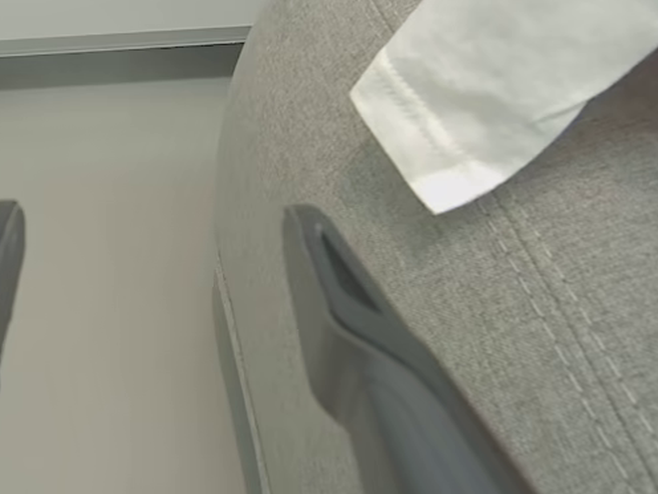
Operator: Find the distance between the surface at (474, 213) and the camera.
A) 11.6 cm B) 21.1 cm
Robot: B
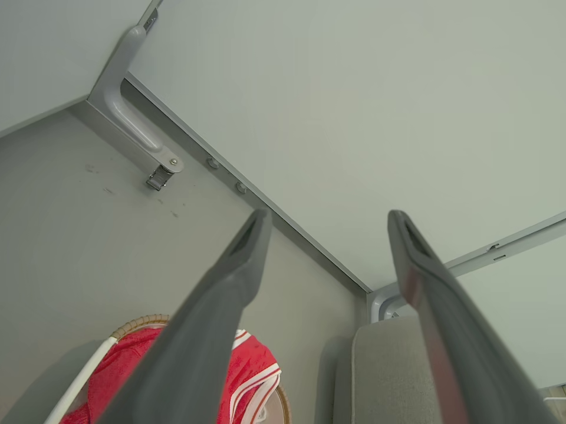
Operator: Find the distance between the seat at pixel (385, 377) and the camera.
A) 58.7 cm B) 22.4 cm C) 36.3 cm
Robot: A
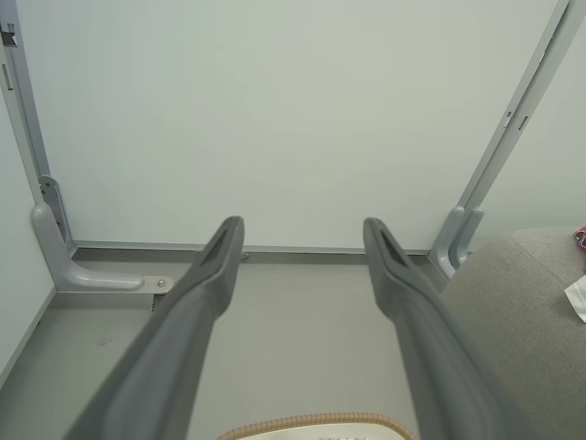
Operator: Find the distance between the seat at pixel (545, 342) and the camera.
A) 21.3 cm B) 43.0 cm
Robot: B
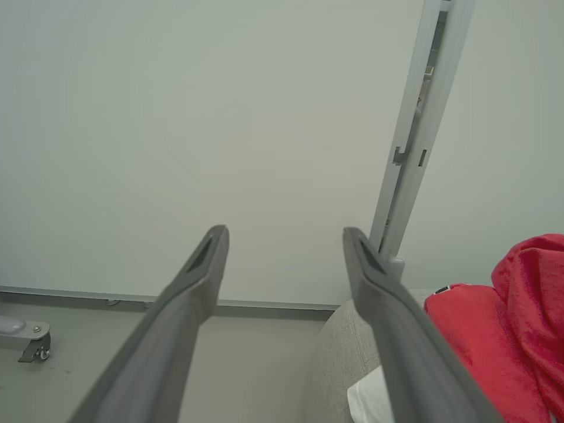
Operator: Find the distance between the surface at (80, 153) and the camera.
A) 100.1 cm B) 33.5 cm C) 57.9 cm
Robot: C
